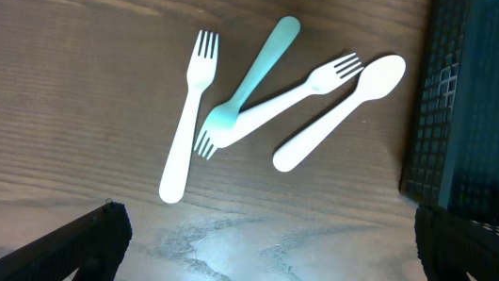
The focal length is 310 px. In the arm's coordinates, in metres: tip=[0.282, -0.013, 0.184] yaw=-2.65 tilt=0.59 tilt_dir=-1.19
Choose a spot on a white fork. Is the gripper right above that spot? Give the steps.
White fork: at (204, 56)
Going straight down, the gripper lands at: (252, 173)
Error right in the image: about -0.047 m
Error up in the image: about 0.111 m
Image right, in the arm's axes = (cos(yaw), sin(yaw)) = (cos(-2.65), sin(-2.65)) = (-0.882, -0.472)
Image up, in the arm's axes = (-sin(yaw), cos(yaw)) = (0.472, -0.882)
Move = error right * image right + error up * image up = -0.047 * (-0.882, -0.472) + 0.111 * (0.472, -0.882) = (0.094, -0.076) m
New position = tip + move = (0.282, -0.013) + (0.094, -0.076) = (0.376, -0.089) m
Length of the move = sqrt(0.094^2 + (-0.076)^2) = 0.121 m
Lined up (within 0.02 m)? 0.121 >= 0.02, so no
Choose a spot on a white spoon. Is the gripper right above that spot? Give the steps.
White spoon: at (382, 74)
Going straight down, the gripper lands at: (252, 173)
Error right in the image: about 0.127 m
Error up in the image: about 0.097 m
Image right, in the arm's axes = (cos(yaw), sin(yaw)) = (cos(-2.65), sin(-2.65)) = (-0.882, -0.472)
Image up, in the arm's axes = (-sin(yaw), cos(yaw)) = (0.472, -0.882)
Move = error right * image right + error up * image up = 0.127 * (-0.882, -0.472) + 0.097 * (0.472, -0.882) = (-0.066, -0.145) m
New position = tip + move = (0.282, -0.013) + (-0.066, -0.145) = (0.216, -0.158) m
Length of the move = sqrt((-0.066)^2 + (-0.145)^2) = 0.159 m
Lined up (within 0.02 m)? 0.159 >= 0.02, so no
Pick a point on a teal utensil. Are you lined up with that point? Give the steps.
Teal utensil: at (219, 123)
Going straight down, the gripper lands at: (252, 173)
Error right in the image: about -0.031 m
Error up in the image: about 0.046 m
Image right, in the arm's axes = (cos(yaw), sin(yaw)) = (cos(-2.65), sin(-2.65)) = (-0.882, -0.472)
Image up, in the arm's axes = (-sin(yaw), cos(yaw)) = (0.472, -0.882)
Move = error right * image right + error up * image up = -0.031 * (-0.882, -0.472) + 0.046 * (0.472, -0.882) = (0.049, -0.026) m
New position = tip + move = (0.282, -0.013) + (0.049, -0.026) = (0.331, -0.039) m
Length of the move = sqrt(0.049^2 + (-0.026)^2) = 0.055 m
Lined up (within 0.02 m)? 0.055 >= 0.02, so no
